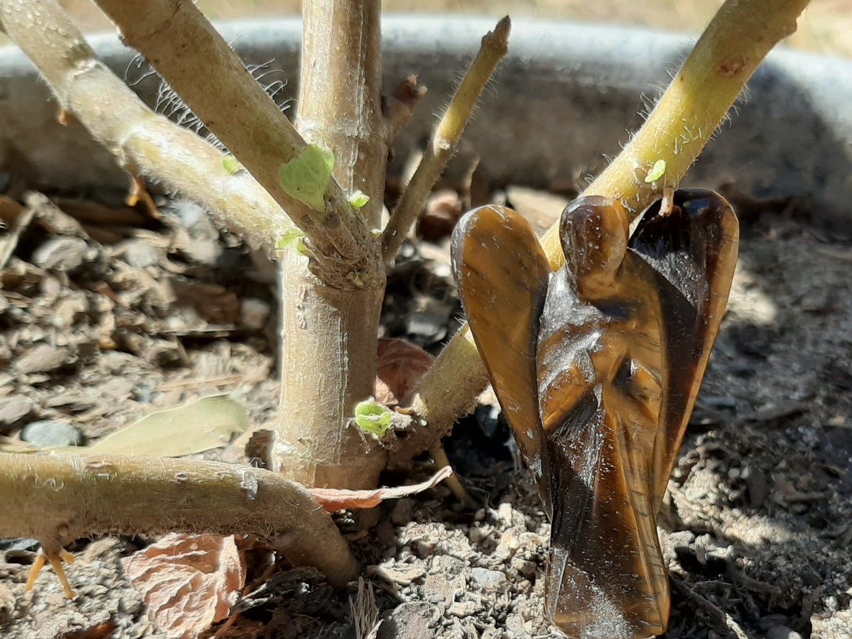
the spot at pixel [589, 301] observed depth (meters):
0.170
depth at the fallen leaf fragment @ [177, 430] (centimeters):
20.7
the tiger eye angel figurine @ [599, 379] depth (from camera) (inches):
6.6
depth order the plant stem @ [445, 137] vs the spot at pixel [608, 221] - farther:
plant stem @ [445, 137]
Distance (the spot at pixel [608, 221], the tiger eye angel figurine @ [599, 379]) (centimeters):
1.8
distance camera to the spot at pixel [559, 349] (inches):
6.7
